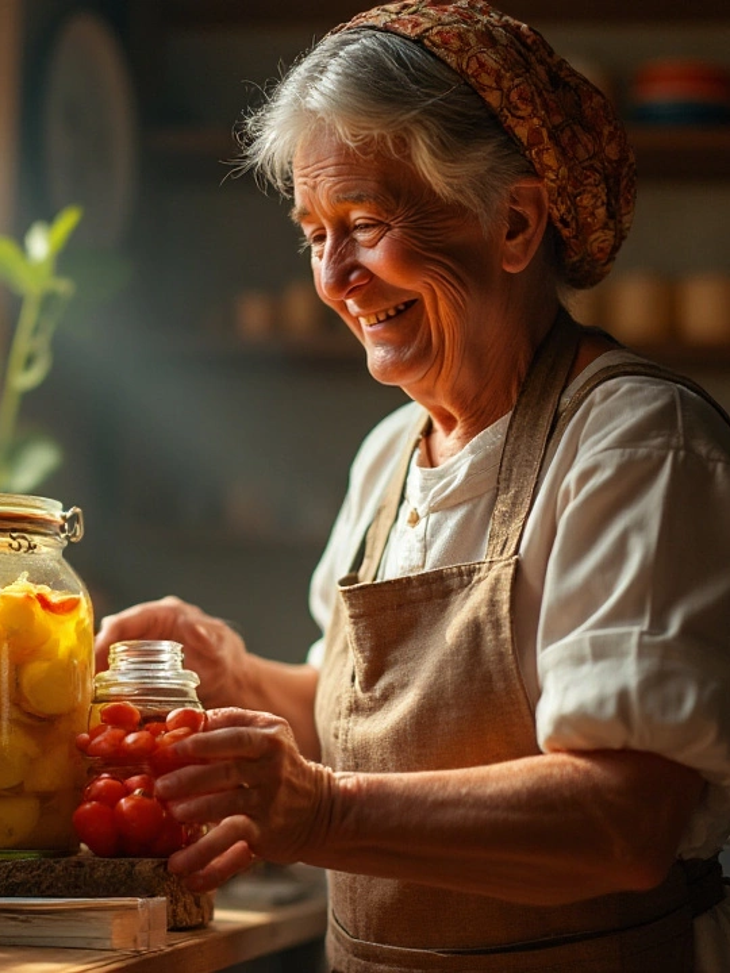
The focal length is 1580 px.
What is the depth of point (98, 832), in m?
1.187
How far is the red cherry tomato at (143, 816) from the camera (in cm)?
118.6
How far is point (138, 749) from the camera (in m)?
1.190
